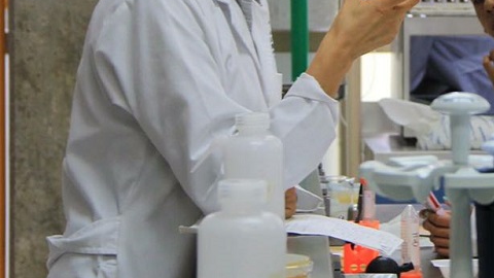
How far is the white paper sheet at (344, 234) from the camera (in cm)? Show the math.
Edge pixels: (286, 220), (401, 245)
True size ≈ 14.5 cm
Size in the image = sqrt((401 - 286)^2 + (245 - 220)^2) = 118 px
Focal length ≈ 2380 px
Distance from the camera = focal length * true size / size in the image = 2380 * 14.5 / 118 = 292.5 cm
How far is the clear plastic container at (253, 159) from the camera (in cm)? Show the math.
Edge pixels: (267, 114), (267, 210)
True size ≈ 10.1 cm
Size in the image = 210 - 114 = 96 px
Distance from the camera = focal length * true size / size in the image = 2380 * 10.1 / 96 = 250.4 cm
